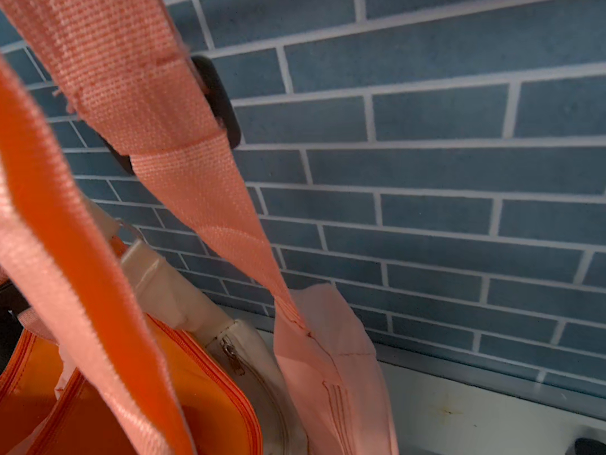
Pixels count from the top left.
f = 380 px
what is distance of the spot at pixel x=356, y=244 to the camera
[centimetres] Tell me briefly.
It's roughly 40.6 centimeters from the lens.
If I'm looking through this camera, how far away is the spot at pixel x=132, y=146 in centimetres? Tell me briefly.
About 12.1 centimeters from the camera.
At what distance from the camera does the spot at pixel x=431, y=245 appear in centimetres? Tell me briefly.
37.1 centimeters from the camera.
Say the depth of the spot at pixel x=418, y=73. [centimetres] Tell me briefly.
28.3 centimeters, roughly.
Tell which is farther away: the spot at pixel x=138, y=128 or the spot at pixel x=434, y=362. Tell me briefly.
The spot at pixel x=434, y=362 is the more distant one.
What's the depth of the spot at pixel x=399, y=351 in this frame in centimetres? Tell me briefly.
About 47.8 centimeters from the camera.
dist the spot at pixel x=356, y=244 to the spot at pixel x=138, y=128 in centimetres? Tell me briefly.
31.3 centimeters or so.
